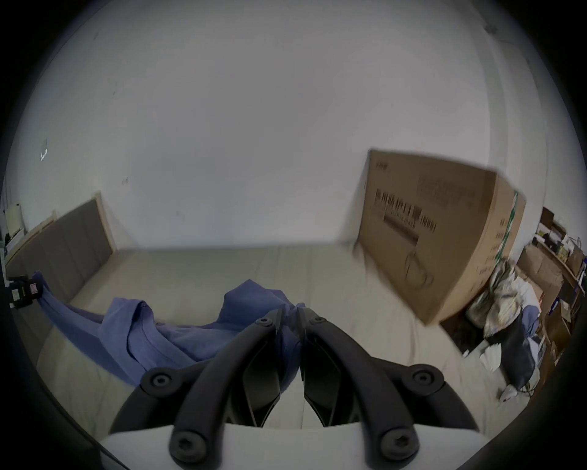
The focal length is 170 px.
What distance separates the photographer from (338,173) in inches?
29.86

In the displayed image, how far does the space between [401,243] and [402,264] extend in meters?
0.074

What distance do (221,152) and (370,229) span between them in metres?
0.722

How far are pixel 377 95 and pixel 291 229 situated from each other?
80.1cm

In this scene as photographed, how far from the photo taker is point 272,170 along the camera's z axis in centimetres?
70.7

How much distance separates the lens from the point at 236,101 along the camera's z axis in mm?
543

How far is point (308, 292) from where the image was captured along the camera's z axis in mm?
561

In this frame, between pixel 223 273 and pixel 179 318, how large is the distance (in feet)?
0.803

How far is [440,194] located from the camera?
1.137 feet

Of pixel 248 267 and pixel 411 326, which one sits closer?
pixel 411 326

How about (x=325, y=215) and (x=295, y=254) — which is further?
(x=325, y=215)

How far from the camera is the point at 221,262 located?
0.689 meters

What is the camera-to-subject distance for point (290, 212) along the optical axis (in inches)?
31.88

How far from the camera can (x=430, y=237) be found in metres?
0.394

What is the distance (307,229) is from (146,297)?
0.774 m

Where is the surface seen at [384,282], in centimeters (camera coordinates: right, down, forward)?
(35.4, 18.2, 60.5)

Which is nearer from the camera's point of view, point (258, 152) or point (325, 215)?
point (258, 152)

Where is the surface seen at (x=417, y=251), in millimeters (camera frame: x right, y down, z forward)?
(384, 50, 449)

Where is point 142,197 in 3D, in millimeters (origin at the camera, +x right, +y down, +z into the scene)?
(-749, -189, 632)

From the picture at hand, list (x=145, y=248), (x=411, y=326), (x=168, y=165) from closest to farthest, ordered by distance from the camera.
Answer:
(x=411, y=326) < (x=168, y=165) < (x=145, y=248)

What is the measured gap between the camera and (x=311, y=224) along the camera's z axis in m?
0.856

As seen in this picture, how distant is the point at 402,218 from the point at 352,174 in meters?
0.357

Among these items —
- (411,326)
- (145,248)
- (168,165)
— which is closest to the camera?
(411,326)
